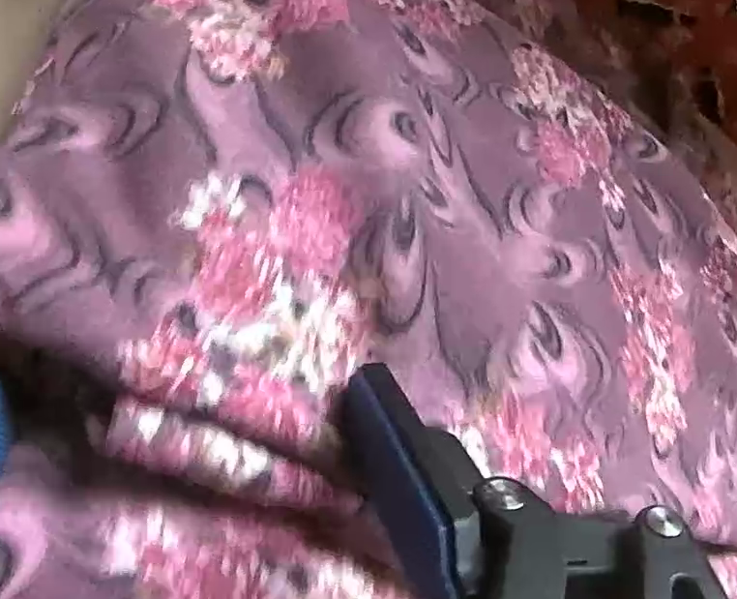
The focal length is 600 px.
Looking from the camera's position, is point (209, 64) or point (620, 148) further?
point (620, 148)

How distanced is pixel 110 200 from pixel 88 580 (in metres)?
0.069

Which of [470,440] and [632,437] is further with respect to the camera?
[632,437]

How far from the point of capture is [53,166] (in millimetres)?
94

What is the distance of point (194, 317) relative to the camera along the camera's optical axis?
3.87 inches

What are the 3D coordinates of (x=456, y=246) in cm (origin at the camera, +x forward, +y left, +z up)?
(13.9, -2.1, 1.2)

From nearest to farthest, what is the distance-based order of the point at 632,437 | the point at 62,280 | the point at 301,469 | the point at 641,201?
the point at 62,280, the point at 301,469, the point at 632,437, the point at 641,201

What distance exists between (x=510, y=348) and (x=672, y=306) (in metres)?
0.095

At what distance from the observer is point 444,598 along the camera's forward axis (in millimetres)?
76

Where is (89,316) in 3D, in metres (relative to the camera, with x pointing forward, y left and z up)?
(0.087, 0.044, -0.003)

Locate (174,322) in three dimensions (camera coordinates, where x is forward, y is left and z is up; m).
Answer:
(0.096, 0.032, -0.004)

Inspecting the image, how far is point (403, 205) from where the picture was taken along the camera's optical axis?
0.433 feet

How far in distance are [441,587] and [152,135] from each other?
0.308ft

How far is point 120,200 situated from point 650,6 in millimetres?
359

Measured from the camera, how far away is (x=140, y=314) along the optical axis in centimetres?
9.2

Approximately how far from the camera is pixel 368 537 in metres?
0.115

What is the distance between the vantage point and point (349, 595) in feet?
0.365

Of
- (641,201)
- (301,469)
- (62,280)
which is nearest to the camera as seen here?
(62,280)

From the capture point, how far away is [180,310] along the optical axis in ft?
0.318

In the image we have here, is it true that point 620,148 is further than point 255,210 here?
Yes

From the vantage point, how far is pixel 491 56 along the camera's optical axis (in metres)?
0.187

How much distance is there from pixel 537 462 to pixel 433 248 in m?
0.057

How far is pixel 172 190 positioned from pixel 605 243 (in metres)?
0.140
